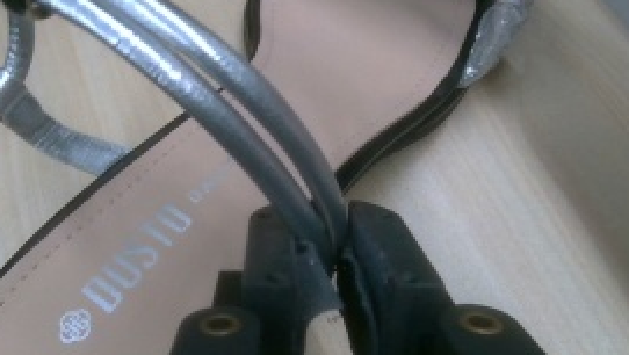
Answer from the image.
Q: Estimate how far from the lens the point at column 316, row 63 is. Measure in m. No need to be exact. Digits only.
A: 0.17
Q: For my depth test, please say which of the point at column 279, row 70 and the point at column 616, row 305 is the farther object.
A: point at column 279, row 70
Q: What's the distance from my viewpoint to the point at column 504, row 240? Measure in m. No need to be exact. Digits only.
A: 0.15
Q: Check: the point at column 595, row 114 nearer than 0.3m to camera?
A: Yes.
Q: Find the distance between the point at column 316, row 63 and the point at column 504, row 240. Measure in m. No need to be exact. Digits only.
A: 0.08
